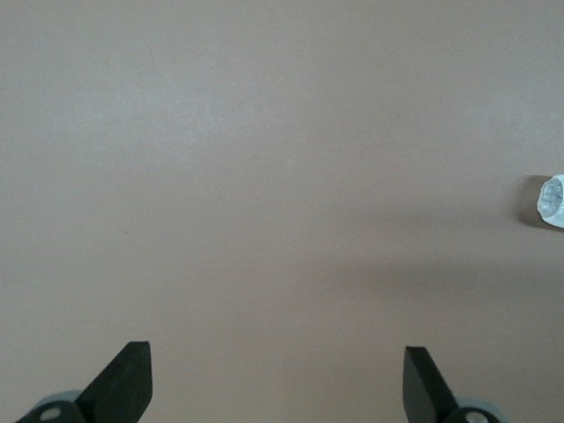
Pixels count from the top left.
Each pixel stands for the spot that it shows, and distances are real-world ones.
Input: how far apart pixel column 130, row 30 and pixel column 304, row 8
Output: Approx. 25.2 cm
Input: How far is pixel column 31, row 175 from me, looking through this camera?
Output: Approx. 66.0 cm
Input: Depth estimate for pixel column 185, row 418, please.
Output: Approx. 69.8 cm
Input: Estimate depth: pixel column 163, row 154.
Output: Approx. 64.5 cm
Input: Find the distance between pixel column 31, row 175 and pixel column 525, row 365.
Output: Approx. 81.7 cm
Input: Estimate how far from the lens pixel column 304, row 8 is.
Output: Approx. 60.8 cm
Input: For this image, determine the depth of pixel column 525, row 365.
Output: Approx. 65.6 cm
Input: what is distance of pixel column 130, row 30 to the camera
Output: Approx. 62.5 cm
